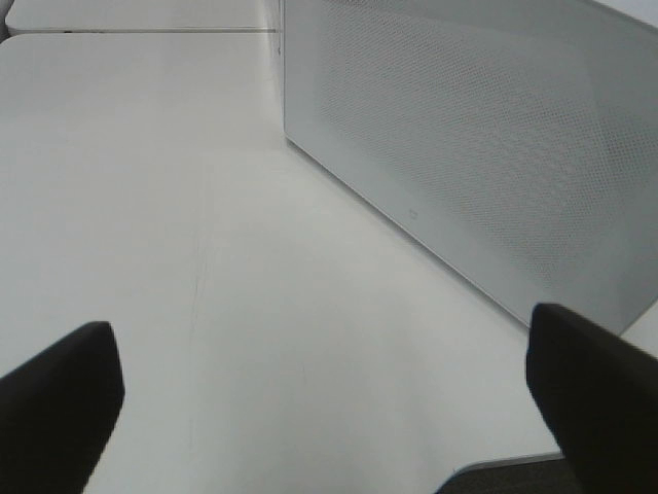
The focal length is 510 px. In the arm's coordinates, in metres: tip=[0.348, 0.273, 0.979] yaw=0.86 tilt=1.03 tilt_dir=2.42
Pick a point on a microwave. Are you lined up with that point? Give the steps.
Microwave: pixel (494, 144)
Spot straight below the gripper: below the image
Error right in the image: about 0.115 m
Error up in the image: about 0.197 m
Image right, in the arm's axes = (cos(yaw), sin(yaw)) = (cos(0.86), sin(0.86)) = (0.652, 0.758)
Image up, in the arm's axes = (-sin(yaw), cos(yaw)) = (-0.758, 0.652)
Move = error right * image right + error up * image up = 0.115 * (0.652, 0.758) + 0.197 * (-0.758, 0.652) = (-0.074, 0.216) m
Target = tip + move = (0.348, 0.273) + (-0.074, 0.216) = (0.274, 0.489) m
Length of the move = sqrt((-0.074)^2 + 0.216^2) = 0.228 m
Lined up (within 0.02 m)? 0.228 >= 0.02, so no
